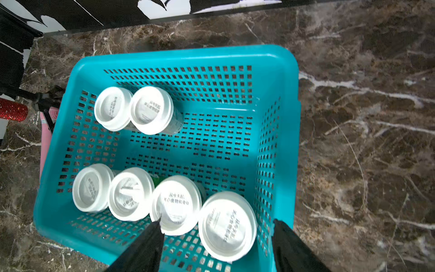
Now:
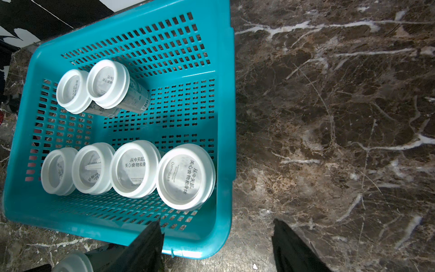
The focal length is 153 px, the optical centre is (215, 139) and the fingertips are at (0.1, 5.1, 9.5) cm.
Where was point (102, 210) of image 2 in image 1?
[130, 237]
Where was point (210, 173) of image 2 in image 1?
[253, 229]
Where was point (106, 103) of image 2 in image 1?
[148, 132]
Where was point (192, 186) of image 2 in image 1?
[233, 236]
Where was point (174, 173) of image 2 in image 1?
[215, 219]
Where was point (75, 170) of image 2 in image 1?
[111, 193]
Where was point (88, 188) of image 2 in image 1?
[123, 214]
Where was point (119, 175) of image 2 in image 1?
[157, 208]
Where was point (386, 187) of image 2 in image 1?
[411, 261]
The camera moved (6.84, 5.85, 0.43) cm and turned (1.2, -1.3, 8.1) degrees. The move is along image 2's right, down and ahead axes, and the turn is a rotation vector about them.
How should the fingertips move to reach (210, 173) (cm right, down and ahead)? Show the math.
In image 1: (253, 229)
Lens distortion: small
With the camera's turn undone = (253, 229) rotated by (-1.2, 1.3, -8.1) degrees = (270, 227)
Disparity in x = 270 - 210 = 60 px
Pixels from centre = 270 - 215 = 55 px
Depth = (focal length × move right - pixels from centre × move ahead) / disparity = (153 × 6.84 - 55 × 0.43) / 60 = (1046.52 - 23.65) / 60 = 1022.87 / 60 = 17.0 cm
Right of the camera ≈ -0.5 cm
Down from the camera ≈ 3.6 cm
From the fingertips = (right, down, depth) - fingertips = (-0.5, 3.6, 17.0) - (0.1, 5.1, 9.5) = (-0.6, -1.5, 7.5) cm
If I closed now, would that point be between the fingertips? no
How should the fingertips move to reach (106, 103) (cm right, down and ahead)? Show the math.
In image 1: (148, 132)
Lens distortion: small
With the camera's turn undone = (148, 132) rotated by (-1.2, 1.3, -8.1) degrees = (152, 144)
Disparity in x = 152 - 106 = 46 px
Pixels from centre = 152 - 215 = -63 px
Depth = (focal length × move right - pixels from centre × move ahead) / disparity = (153 × 6.84 - (-63) × 0.43) / 46 = (1046.52 - (-27.09)) / 46 = 1073.61 / 46 = 23.3 cm
Right of the camera ≈ -16.6 cm
Down from the camera ≈ -5.1 cm
From the fingertips = (right, down, depth) - fingertips = (-16.6, -5.1, 23.3) - (0.1, 5.1, 9.5) = (-16.7, -10.2, 13.8) cm
If I closed now, would that point be between the fingertips? no
